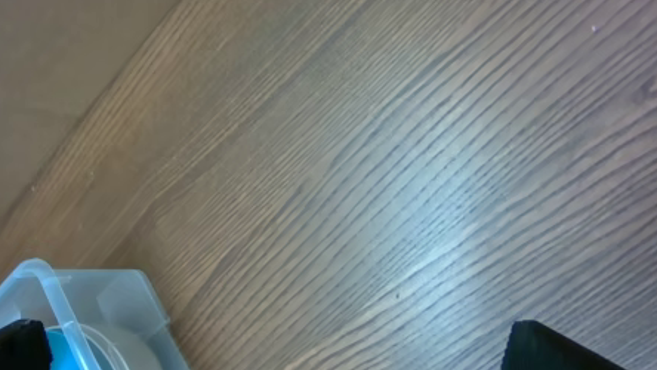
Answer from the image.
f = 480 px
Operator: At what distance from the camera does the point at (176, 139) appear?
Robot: 50.2 cm
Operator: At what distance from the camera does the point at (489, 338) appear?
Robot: 39.0 cm
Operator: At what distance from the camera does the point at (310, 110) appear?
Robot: 45.0 cm
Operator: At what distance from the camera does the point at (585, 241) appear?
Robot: 37.1 cm
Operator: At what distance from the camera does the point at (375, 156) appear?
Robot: 42.7 cm
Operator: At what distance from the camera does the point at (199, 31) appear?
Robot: 49.9 cm
